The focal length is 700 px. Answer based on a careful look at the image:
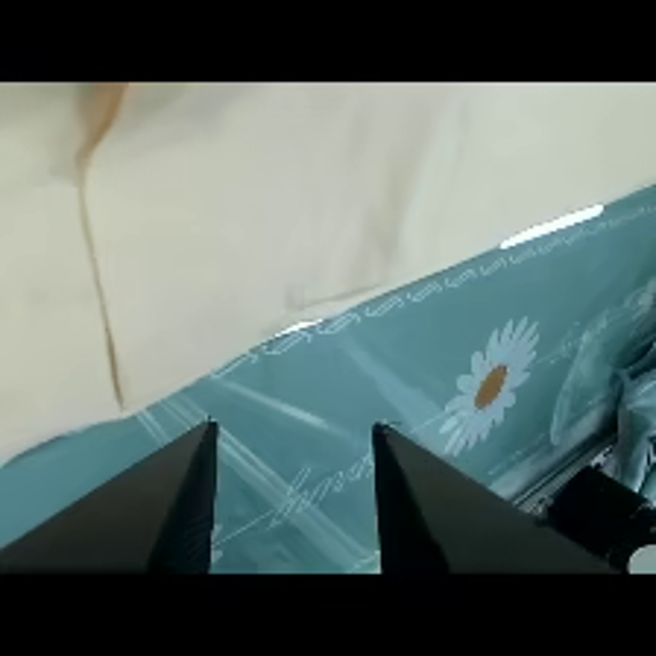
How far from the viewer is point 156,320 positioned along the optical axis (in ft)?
0.888

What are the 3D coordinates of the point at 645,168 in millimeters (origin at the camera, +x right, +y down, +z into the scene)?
(254, -128, 526)

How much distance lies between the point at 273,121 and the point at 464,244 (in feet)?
0.574

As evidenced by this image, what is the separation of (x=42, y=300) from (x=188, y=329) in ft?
0.219

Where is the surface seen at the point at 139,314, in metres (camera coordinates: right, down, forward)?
(-0.062, -0.009, 0.264)

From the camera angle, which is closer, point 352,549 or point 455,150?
point 455,150

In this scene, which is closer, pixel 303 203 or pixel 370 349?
pixel 303 203

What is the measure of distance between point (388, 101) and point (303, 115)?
0.159 ft

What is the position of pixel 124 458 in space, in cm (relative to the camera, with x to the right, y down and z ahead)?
(-7.6, 5.0, 29.5)

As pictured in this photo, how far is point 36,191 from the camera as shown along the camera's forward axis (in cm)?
21.2

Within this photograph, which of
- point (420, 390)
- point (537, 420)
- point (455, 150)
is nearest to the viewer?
point (455, 150)

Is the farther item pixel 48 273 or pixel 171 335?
pixel 171 335

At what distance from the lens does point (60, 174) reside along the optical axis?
0.215 meters

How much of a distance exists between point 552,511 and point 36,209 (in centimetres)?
68.1

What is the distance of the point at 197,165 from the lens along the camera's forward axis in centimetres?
24.8

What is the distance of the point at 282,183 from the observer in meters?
0.280

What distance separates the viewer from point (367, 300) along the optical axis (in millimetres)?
363

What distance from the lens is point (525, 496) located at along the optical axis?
0.718 meters

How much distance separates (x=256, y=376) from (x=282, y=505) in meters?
0.105

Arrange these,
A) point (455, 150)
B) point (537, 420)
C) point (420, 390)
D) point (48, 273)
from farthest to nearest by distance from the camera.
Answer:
point (537, 420) > point (420, 390) > point (455, 150) > point (48, 273)

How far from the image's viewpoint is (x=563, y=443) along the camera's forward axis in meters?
0.725

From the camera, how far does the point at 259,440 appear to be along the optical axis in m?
0.356

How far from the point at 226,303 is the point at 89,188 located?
0.276 ft
